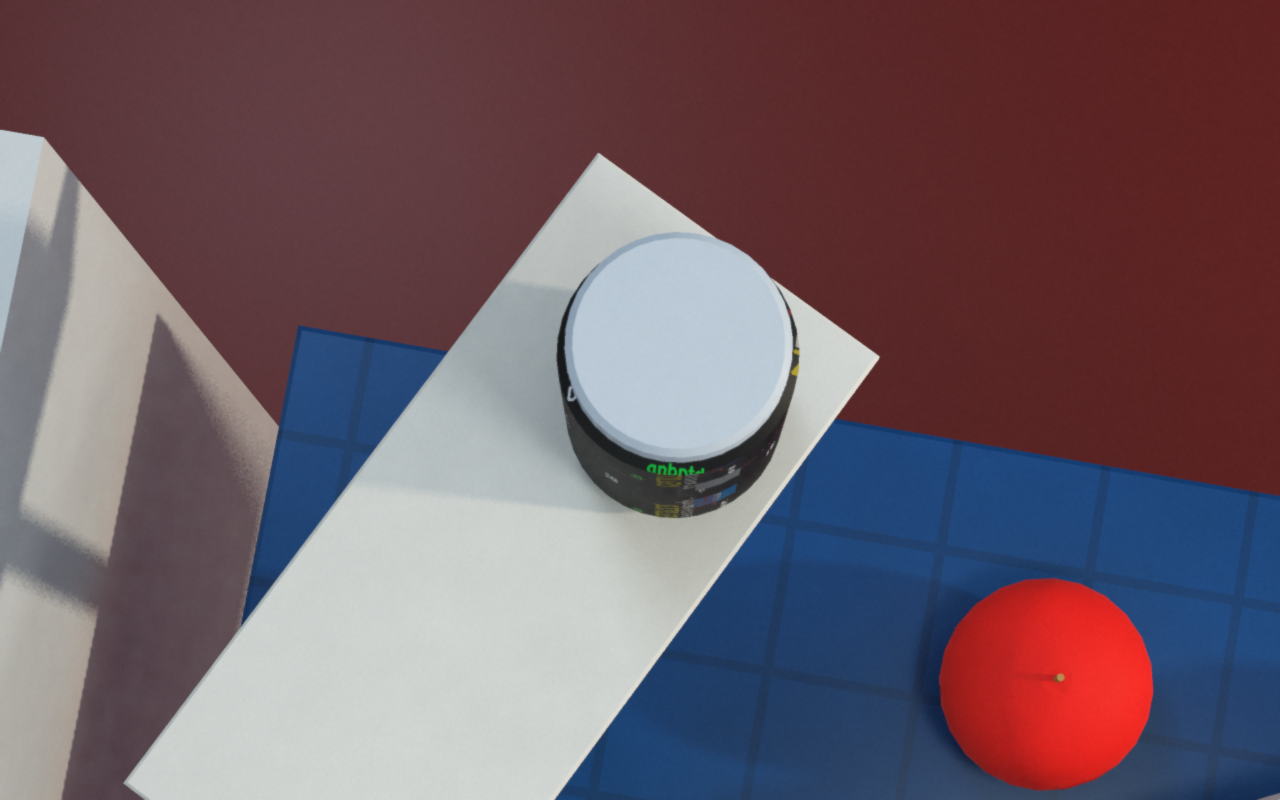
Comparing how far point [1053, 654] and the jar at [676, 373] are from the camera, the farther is point [1053, 654].
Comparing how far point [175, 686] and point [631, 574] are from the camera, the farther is point [175, 686].
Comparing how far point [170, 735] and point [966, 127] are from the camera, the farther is point [966, 127].
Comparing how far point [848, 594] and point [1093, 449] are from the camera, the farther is point [1093, 449].
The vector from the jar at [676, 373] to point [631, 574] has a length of 0.14 metres.
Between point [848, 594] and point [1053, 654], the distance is 0.10 metres.
